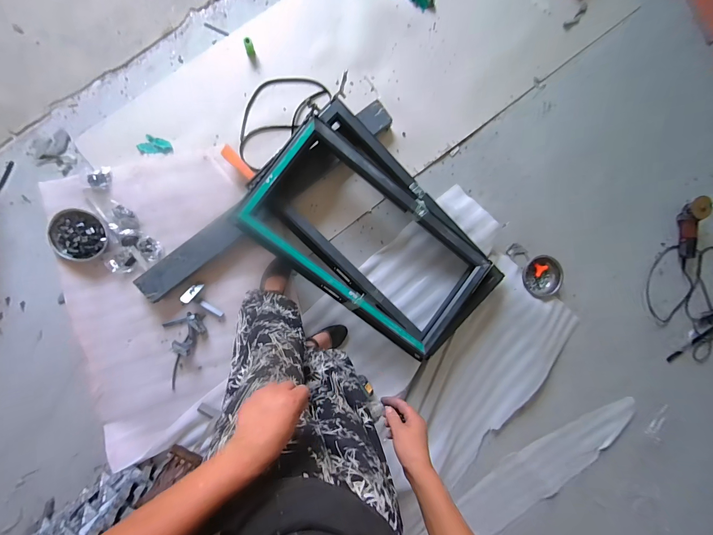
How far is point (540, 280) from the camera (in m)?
1.382
